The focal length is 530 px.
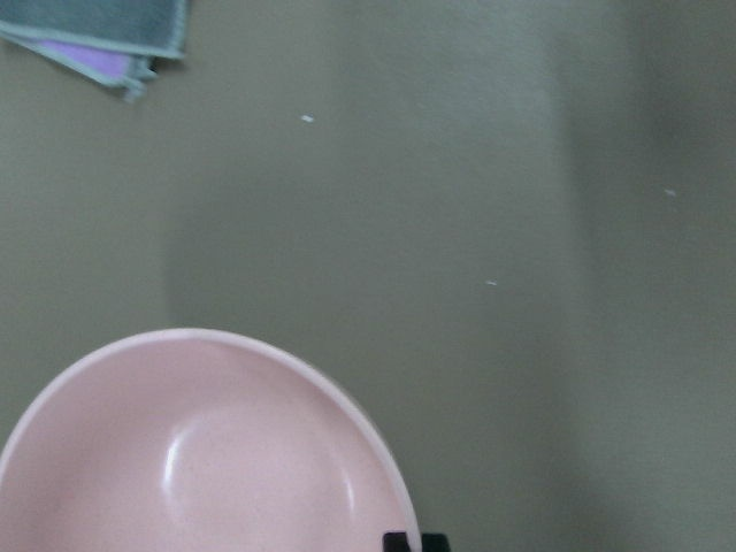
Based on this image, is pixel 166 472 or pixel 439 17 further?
pixel 439 17

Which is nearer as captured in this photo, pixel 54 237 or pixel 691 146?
pixel 691 146

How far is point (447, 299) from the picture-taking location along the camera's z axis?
271 mm

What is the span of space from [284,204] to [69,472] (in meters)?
0.160

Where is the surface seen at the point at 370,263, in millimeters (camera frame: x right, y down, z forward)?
(1, -5, 280)

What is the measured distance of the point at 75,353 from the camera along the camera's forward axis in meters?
0.327

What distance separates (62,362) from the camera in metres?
0.330

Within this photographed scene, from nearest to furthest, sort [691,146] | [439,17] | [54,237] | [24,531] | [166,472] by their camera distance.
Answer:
1. [24,531]
2. [166,472]
3. [691,146]
4. [439,17]
5. [54,237]

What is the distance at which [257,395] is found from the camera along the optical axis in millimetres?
219

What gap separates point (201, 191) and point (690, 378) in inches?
10.55

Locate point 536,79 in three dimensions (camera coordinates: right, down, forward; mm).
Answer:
(81, -94, 258)

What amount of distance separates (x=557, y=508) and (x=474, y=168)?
0.172 metres

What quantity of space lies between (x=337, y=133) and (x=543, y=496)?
21.1cm

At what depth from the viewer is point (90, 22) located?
1.013 ft

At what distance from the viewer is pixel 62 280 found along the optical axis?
32.8 centimetres

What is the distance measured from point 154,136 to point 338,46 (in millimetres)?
119

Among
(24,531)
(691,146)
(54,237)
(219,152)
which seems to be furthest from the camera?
(54,237)

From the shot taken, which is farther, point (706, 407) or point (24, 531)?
point (706, 407)

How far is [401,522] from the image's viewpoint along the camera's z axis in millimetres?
193

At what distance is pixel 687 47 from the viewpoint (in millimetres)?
242

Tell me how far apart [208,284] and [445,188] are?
0.144 metres

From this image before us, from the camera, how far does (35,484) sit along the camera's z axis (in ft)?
0.639

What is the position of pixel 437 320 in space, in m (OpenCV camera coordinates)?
(0.035, 0.024, 0.272)
